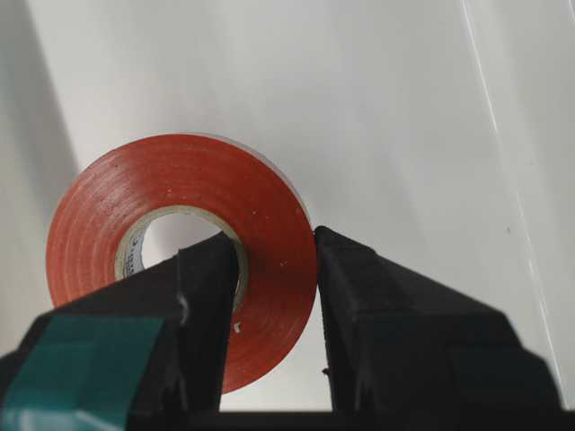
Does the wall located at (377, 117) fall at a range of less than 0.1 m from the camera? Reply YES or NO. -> NO
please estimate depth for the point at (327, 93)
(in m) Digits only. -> 0.222
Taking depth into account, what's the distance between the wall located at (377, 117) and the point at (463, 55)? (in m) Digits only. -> 0.043
